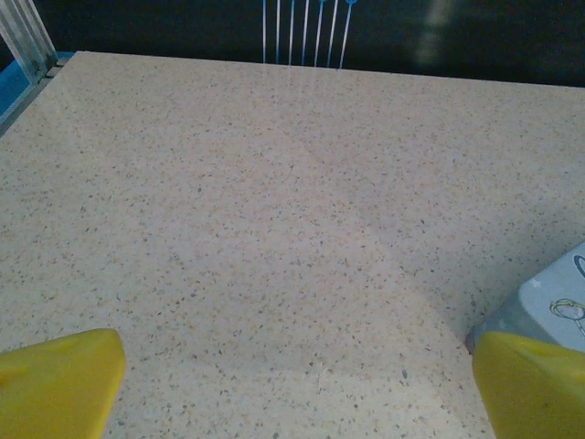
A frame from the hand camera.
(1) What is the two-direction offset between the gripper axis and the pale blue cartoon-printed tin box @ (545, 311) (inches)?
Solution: Right 5.4 inches, then down 2.4 inches.
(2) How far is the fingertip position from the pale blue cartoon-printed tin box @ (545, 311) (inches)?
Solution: Approximately 6.8 inches.
